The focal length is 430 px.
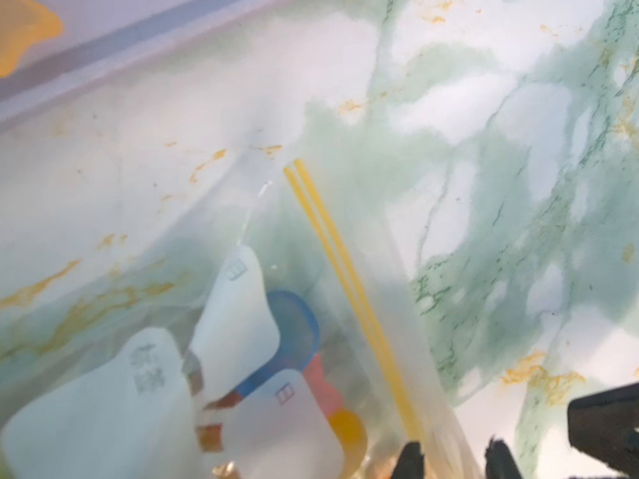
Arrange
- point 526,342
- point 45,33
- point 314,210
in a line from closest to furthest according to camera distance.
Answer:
1. point 45,33
2. point 314,210
3. point 526,342

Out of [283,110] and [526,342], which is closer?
[283,110]

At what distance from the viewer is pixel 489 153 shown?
139mm

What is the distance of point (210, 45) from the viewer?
0.376 feet

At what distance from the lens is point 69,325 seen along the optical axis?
0.357ft

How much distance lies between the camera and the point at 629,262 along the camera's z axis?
0.522ft

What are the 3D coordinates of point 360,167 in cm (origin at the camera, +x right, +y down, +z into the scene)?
(1.3, -2.0, 12.6)

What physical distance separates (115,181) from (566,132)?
5.70 inches

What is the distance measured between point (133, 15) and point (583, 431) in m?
0.146

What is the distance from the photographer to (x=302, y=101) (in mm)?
121

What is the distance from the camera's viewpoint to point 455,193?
134 millimetres

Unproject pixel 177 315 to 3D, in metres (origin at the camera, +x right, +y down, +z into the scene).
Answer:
(-0.030, 0.016, 0.114)

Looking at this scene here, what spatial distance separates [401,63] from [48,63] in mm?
82

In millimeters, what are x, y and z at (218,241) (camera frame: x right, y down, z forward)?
(-22, 0, 116)

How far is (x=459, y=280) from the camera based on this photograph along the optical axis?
0.443ft

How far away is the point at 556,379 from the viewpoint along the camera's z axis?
0.146 m

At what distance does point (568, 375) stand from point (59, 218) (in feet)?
0.525

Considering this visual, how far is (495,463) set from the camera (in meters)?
0.084

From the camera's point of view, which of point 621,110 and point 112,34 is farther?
point 621,110

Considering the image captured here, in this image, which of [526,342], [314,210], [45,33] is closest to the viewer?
[45,33]

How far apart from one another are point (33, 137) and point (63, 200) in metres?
0.013

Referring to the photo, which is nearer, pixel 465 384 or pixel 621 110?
pixel 465 384

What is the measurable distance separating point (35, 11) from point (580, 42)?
0.168 meters
